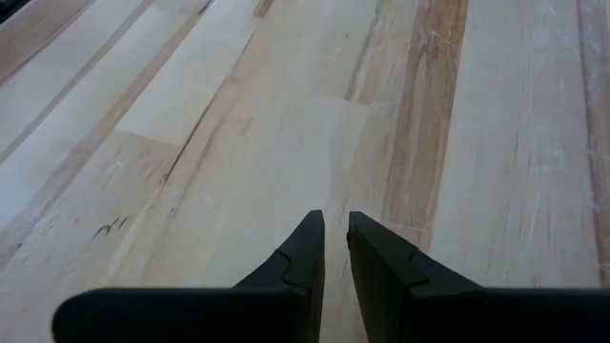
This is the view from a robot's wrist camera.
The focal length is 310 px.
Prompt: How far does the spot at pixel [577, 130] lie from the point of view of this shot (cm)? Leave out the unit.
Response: 16.2

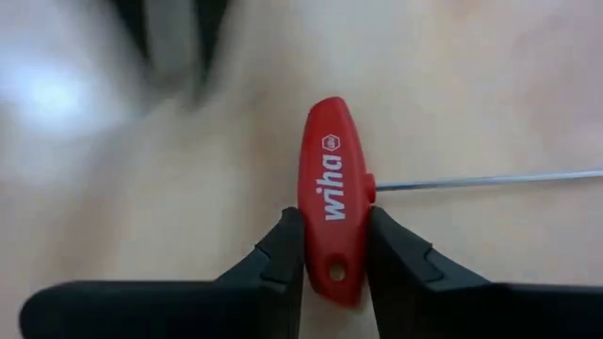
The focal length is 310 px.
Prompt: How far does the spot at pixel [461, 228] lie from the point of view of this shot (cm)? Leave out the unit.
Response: 9.8

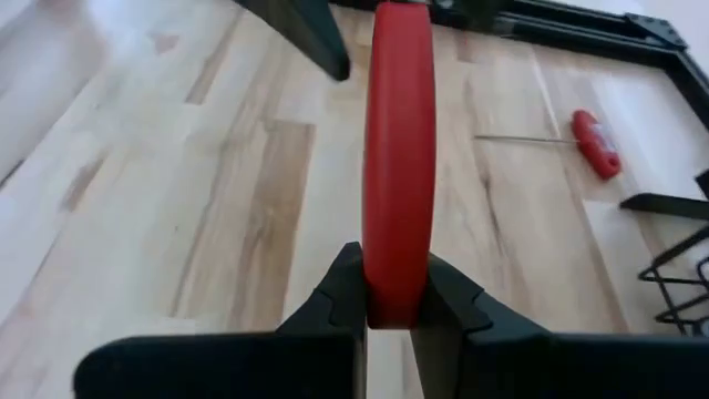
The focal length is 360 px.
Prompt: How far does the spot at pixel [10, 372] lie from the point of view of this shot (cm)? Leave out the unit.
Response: 16.5

